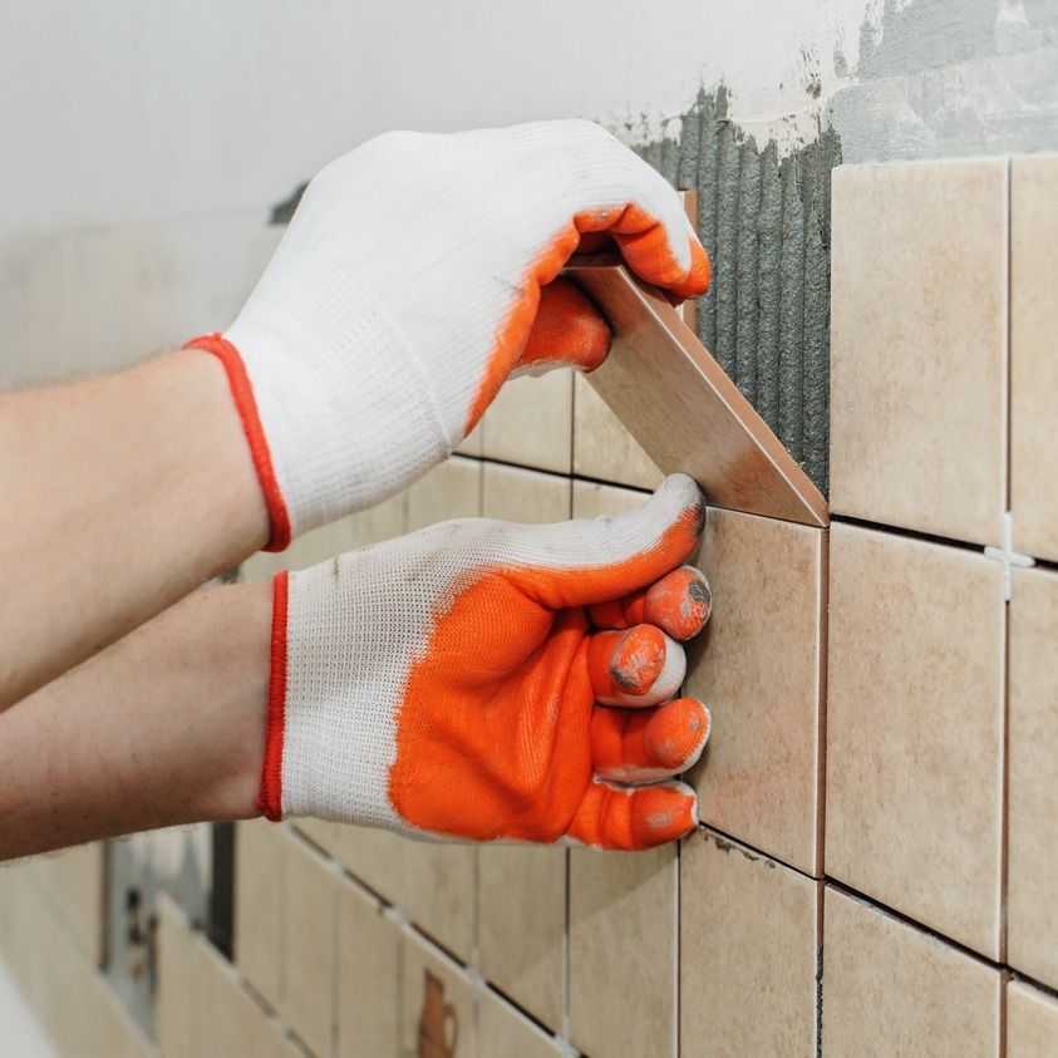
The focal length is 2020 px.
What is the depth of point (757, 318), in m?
0.844
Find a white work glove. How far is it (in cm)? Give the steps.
Position in the image: (431, 301)
Edges: (250, 441), (630, 151)
Size in the image = √((630 - 250)² + (441 - 151)²) = 478 px
True size ≈ 17.4 cm
Distance from the camera = focal length × true size / size in the image = 2020 × 17.4 / 478 = 73.5 cm
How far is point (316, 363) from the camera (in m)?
0.715
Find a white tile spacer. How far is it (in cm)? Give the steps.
Position in the image: (1008, 555)
Edges: (1007, 511), (1009, 600)
Size in the image = √((1009 - 1007)² + (600 - 511)²) = 89 px
True size ≈ 3.2 cm
Distance from the camera = focal length × true size / size in the image = 2020 × 3.2 / 89 = 72.6 cm
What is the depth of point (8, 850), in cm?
90.2
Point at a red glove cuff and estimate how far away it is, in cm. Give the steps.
Position in the image: (251, 434)
Edges: (216, 331), (286, 545)
Size in the image = √((286 - 216)² + (545 - 331)²) = 225 px
True size ≈ 7.8 cm
Distance from the camera = focal length × true size / size in the image = 2020 × 7.8 / 225 = 70.0 cm
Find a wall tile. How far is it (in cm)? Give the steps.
Position in the image: (916, 728)
Edges: (897, 536), (935, 928)
Size in the image = √((935 - 897)² + (928 - 536)²) = 394 px
True size ≈ 15.0 cm
Distance from the camera = focal length × true size / size in the image = 2020 × 15.0 / 394 = 76.9 cm
